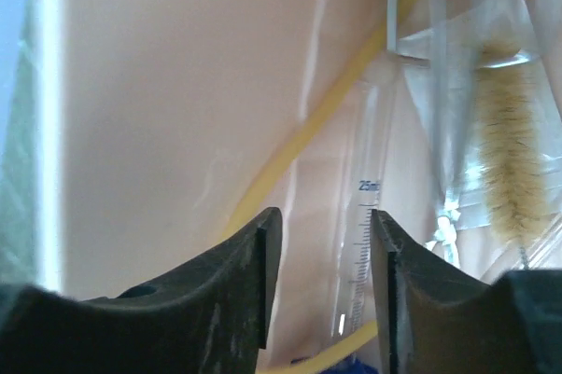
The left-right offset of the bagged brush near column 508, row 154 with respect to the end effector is 82 mm right.
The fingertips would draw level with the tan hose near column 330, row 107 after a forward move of 68 mm.
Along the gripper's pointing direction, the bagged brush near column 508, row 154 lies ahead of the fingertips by 43 mm.
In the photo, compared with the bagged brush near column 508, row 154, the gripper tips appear lower.
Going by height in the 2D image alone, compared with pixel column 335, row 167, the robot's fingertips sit lower.
